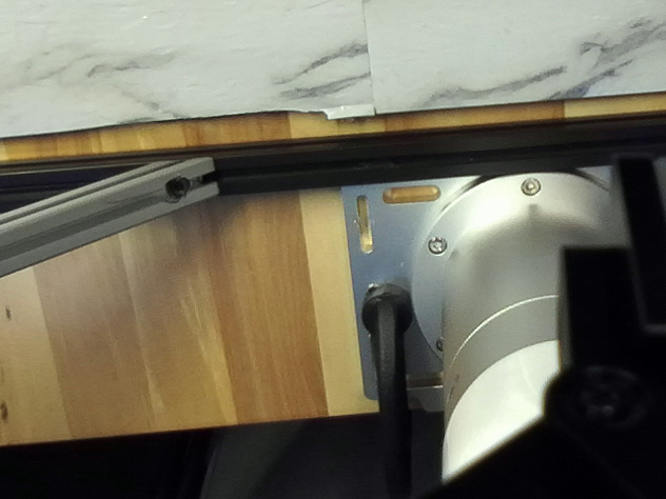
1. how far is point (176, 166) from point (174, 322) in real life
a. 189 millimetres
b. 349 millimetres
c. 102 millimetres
c
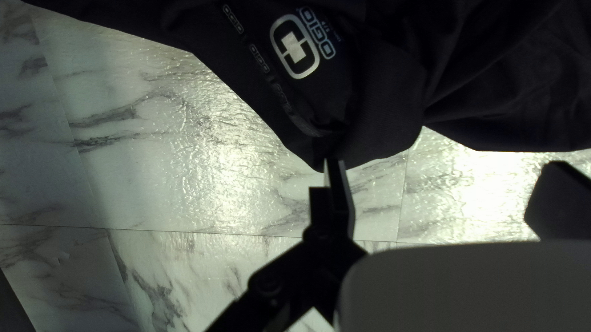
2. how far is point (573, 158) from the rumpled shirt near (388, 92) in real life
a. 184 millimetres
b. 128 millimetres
a
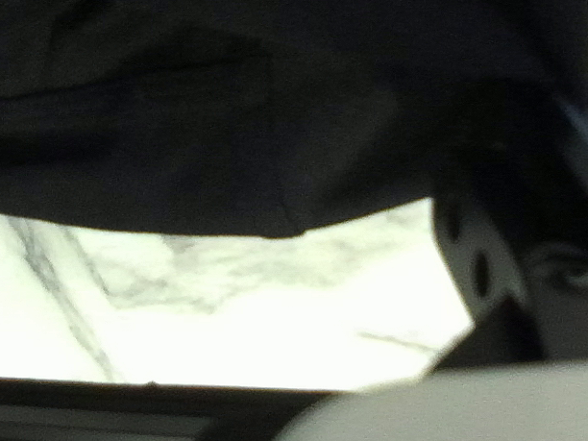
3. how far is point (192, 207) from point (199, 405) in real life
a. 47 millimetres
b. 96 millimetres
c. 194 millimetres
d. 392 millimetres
b
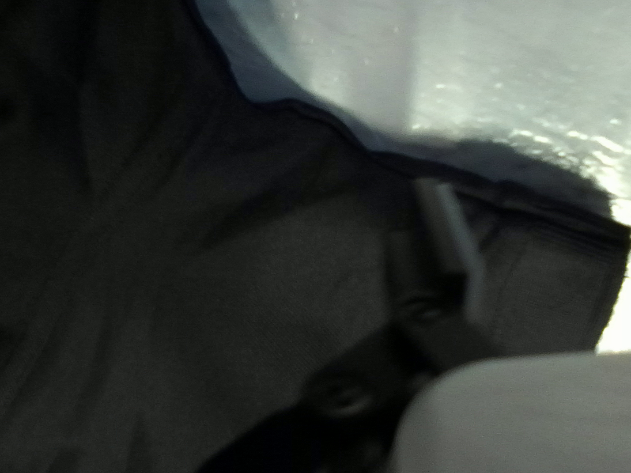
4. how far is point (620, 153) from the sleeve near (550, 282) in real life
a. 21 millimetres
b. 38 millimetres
b
